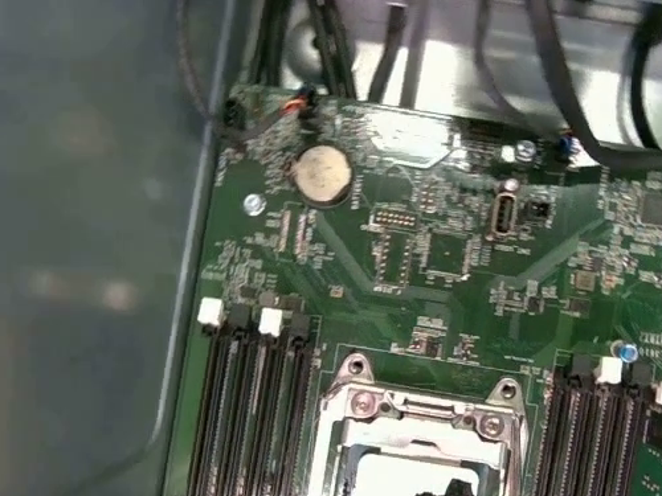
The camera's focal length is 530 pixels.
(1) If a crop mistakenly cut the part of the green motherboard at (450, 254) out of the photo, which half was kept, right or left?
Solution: left
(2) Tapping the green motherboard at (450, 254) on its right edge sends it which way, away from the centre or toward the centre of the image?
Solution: toward the centre
